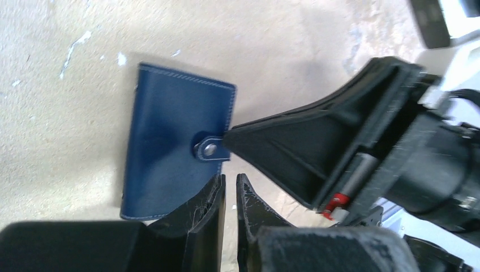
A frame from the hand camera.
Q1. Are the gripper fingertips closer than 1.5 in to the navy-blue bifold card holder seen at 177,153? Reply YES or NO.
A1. NO

